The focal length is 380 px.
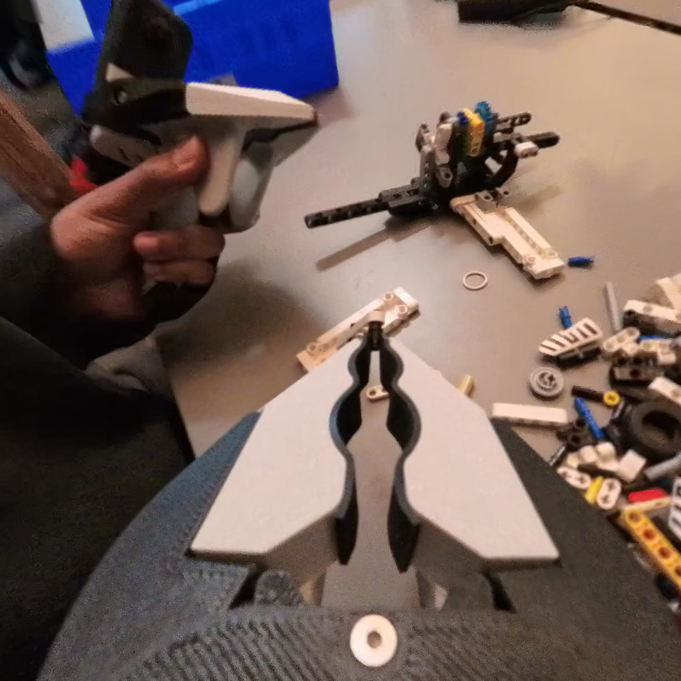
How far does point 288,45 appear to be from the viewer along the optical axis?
44.5 centimetres

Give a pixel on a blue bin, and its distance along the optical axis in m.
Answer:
(256, 19), 0.422 m

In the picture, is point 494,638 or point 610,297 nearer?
point 494,638

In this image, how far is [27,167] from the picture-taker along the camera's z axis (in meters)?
1.662

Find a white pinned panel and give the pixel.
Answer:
[357, 327]

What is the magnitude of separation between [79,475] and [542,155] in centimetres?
40.6

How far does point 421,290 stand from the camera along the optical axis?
278mm

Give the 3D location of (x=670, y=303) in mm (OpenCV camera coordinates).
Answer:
(194, -21, 209)

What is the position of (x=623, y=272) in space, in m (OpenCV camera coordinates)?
(0.188, -0.043, 0.242)

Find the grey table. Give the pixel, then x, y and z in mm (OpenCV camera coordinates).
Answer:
(611, 83), at (259, -240, 365)

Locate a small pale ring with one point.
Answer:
(474, 279)

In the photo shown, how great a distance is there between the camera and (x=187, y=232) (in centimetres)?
25.3

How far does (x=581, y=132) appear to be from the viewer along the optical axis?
1.100ft

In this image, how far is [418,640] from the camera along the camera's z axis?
45 millimetres

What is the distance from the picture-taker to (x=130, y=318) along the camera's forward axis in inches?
10.88

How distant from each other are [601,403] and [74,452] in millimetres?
294

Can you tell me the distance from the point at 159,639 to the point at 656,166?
40.1 cm

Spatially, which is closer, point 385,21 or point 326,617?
point 326,617

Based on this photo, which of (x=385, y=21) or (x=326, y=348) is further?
(x=385, y=21)

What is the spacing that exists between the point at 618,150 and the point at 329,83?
0.327 meters

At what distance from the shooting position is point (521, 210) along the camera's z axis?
298 millimetres
